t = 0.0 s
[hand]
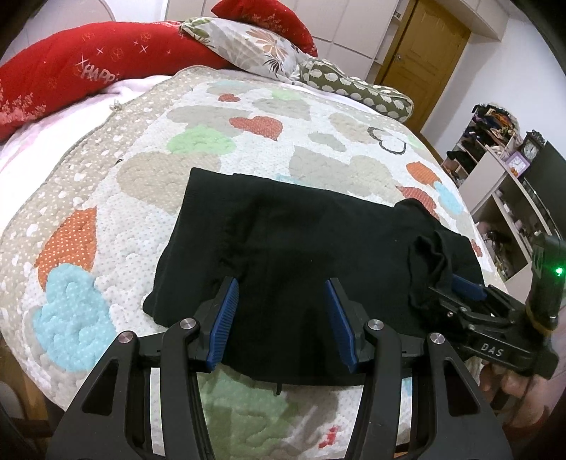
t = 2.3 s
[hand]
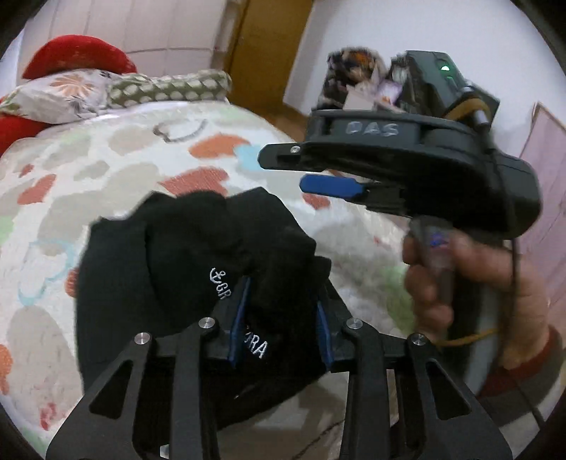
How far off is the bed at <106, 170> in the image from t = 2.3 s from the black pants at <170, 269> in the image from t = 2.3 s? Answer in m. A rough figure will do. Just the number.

0.26

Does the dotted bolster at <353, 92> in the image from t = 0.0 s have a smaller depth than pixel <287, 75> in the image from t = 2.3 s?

Yes

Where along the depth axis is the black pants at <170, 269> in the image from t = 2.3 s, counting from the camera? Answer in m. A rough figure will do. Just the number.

0.14

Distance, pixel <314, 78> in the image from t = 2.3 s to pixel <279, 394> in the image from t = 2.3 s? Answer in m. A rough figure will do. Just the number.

3.09

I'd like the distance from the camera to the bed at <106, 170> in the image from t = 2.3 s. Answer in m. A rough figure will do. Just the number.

0.25

